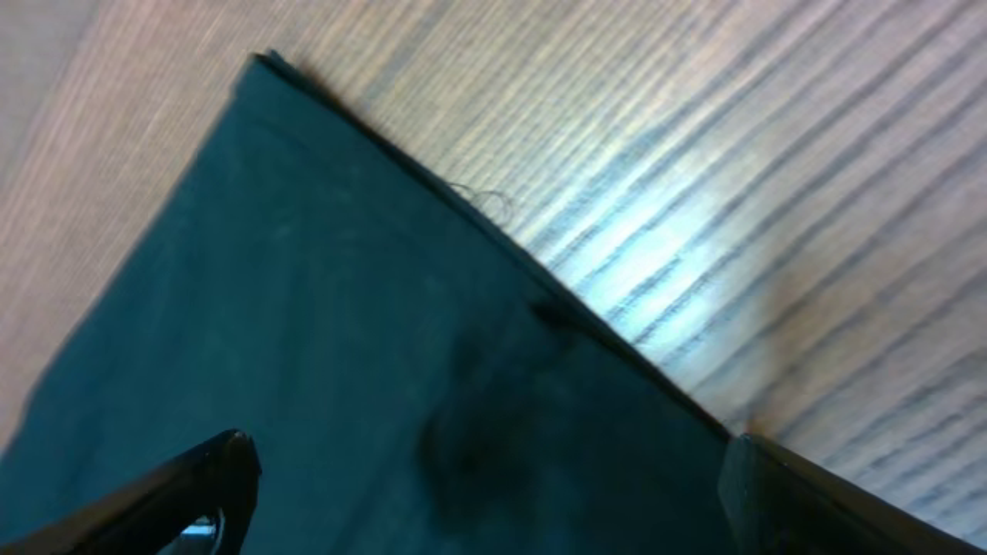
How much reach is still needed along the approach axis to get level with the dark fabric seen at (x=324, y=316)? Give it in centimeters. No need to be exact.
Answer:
9
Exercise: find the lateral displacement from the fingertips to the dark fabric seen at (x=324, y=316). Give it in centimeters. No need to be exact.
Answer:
left: 6
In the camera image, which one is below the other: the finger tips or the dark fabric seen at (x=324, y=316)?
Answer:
the finger tips
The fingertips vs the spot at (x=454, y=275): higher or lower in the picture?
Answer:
lower
